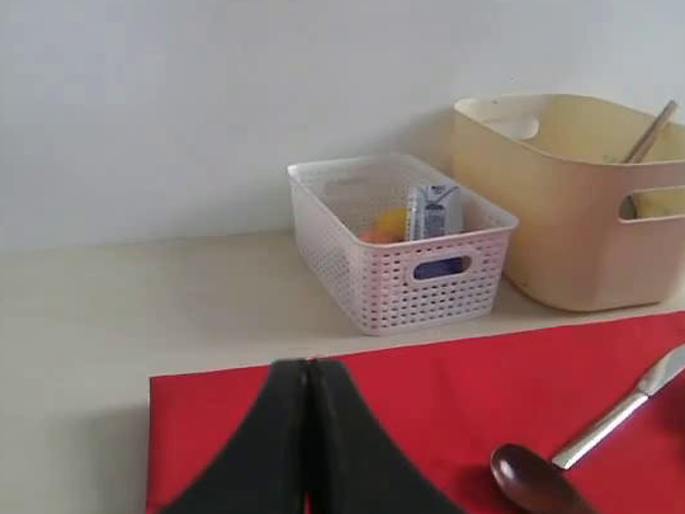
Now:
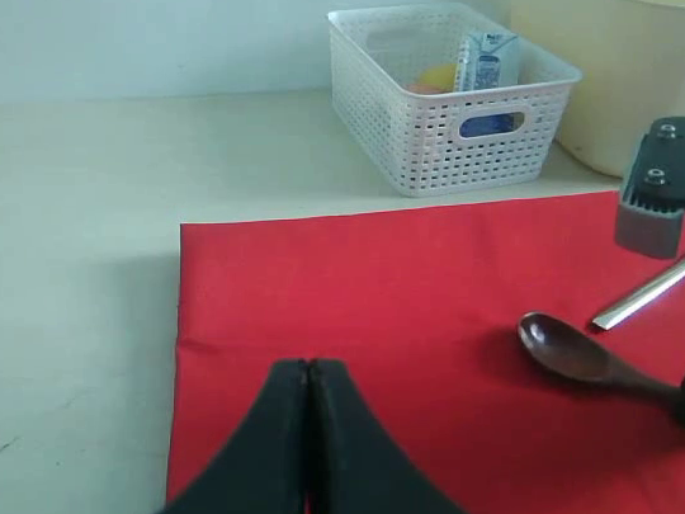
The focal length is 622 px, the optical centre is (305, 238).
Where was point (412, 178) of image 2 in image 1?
[373, 318]
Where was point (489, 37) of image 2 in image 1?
[433, 188]
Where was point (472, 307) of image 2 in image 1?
[437, 450]
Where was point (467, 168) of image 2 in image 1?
[424, 307]
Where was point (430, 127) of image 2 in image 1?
[386, 272]
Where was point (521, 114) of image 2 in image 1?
[469, 258]
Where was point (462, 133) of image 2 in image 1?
[416, 276]
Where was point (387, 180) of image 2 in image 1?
[350, 320]
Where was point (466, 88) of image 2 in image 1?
[416, 234]
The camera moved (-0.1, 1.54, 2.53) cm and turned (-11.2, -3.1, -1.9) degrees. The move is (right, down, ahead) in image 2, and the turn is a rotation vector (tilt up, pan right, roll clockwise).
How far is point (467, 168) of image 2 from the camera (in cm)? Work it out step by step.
In image 1: (424, 307)
Lens distortion: small
Without the rotation = (424, 307) rotated by (11.2, 3.1, 1.9) degrees = (459, 190)
Shift in y = 190 − 168 = 22 px
Pixels from centre = 190 − 238 = -48 px
Depth = (focal length × move down − pixels from centre × move ahead) / shift = (622 × 1.54 − (-48) × 2.53) / 22 = (957.88 − (-121.44)) / 22 = 1079.32 / 22 = 49.1 cm
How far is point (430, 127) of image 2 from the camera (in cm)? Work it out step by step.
In image 1: (386, 272)
Lens distortion: small
Without the rotation = (386, 272) rotated by (11.2, 3.1, 1.9) degrees = (422, 153)
Shift in y = 153 − 127 = 26 px
Pixels from centre = 153 − 238 = -85 px
Depth = (focal length × move down − pixels from centre × move ahead) / shift = (622 × 1.54 − (-85) × 2.53) / 26 = (957.88 − (-215.05)) / 26 = 1172.93 / 26 = 45.1 cm
